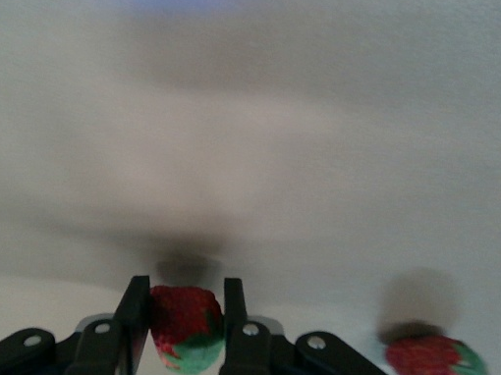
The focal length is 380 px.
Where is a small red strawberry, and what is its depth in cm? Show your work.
Pixel: (186, 319)
Endpoints: (187, 287), (187, 374)
Size in pixels = 374 - 287 = 87 px
Real size: about 3.2 cm
Depth = focal length * real size / size in pixels = 380 * 3.2 / 87 = 14.0 cm
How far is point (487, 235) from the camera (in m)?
0.15
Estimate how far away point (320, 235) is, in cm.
15.4
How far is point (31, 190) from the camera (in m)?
0.15
